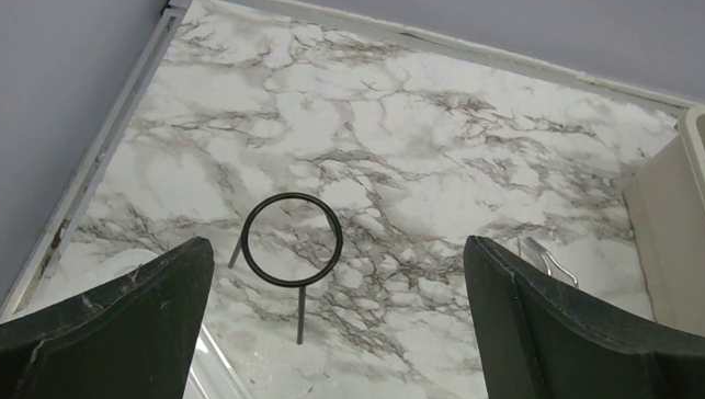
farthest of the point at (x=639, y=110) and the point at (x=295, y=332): The point at (x=639, y=110)
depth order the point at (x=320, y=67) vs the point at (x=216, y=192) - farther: The point at (x=320, y=67)
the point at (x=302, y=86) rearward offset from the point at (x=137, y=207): 0.094 m
